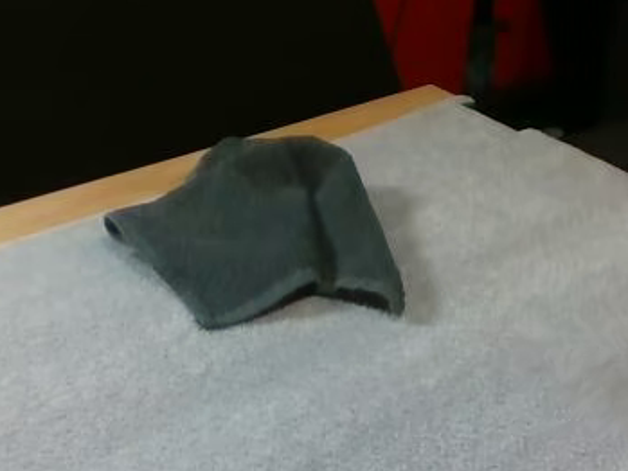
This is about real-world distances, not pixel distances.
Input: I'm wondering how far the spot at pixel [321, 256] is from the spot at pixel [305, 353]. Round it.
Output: Around 8 centimeters.
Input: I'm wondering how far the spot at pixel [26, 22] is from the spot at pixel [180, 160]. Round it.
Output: Around 56 centimeters.
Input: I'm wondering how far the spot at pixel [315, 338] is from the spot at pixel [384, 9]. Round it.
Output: Around 118 centimeters.
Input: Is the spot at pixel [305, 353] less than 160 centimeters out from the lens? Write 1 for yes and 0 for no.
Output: 1
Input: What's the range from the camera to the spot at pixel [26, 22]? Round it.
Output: Maybe 137 centimeters.
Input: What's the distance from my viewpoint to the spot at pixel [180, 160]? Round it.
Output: Roughly 90 centimeters from the viewpoint.
